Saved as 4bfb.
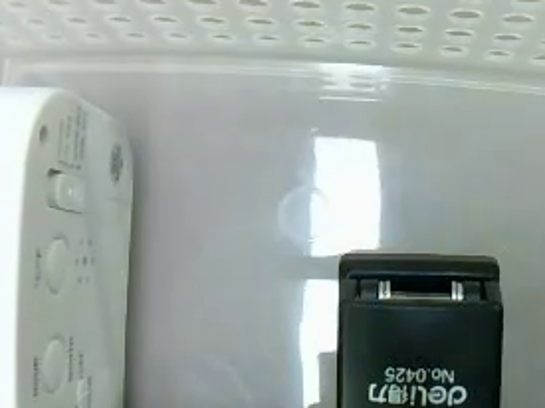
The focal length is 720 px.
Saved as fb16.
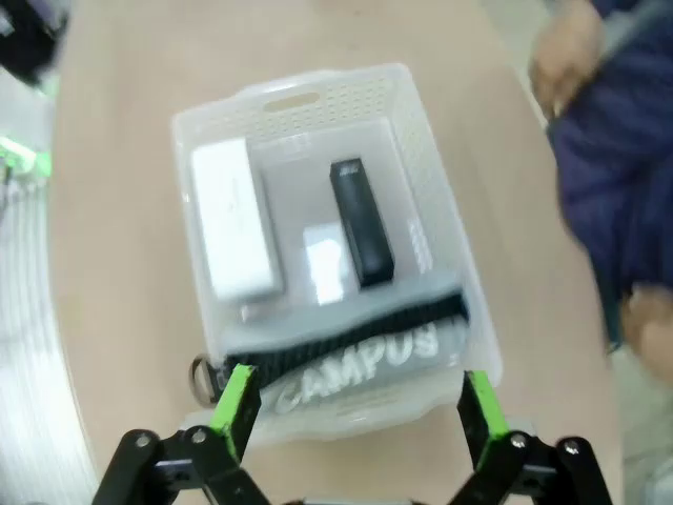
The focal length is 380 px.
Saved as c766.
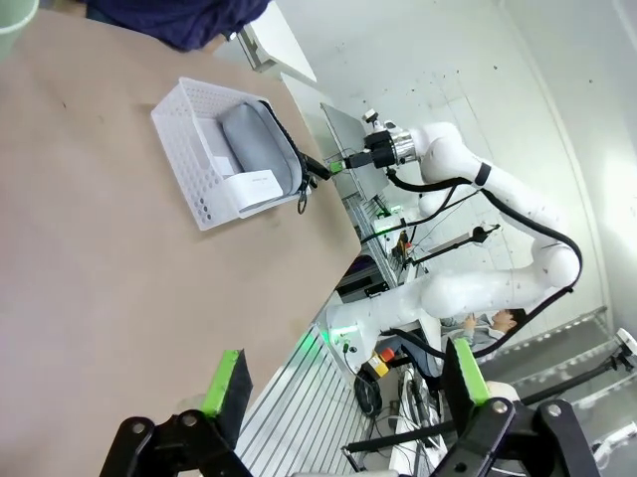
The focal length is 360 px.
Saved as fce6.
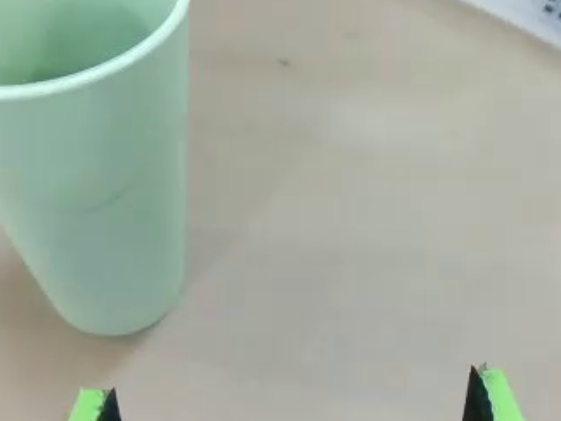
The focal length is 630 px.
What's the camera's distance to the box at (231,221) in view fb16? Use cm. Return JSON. {"answer_cm": 29.1}
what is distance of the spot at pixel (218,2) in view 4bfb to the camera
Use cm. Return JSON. {"answer_cm": 16.7}
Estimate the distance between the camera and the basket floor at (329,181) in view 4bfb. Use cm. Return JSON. {"answer_cm": 19.6}
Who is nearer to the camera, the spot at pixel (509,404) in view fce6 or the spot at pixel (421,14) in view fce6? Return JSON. {"answer": "spot at pixel (509,404) in view fce6"}
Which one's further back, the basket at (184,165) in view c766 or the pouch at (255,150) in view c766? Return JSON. {"answer": "pouch"}
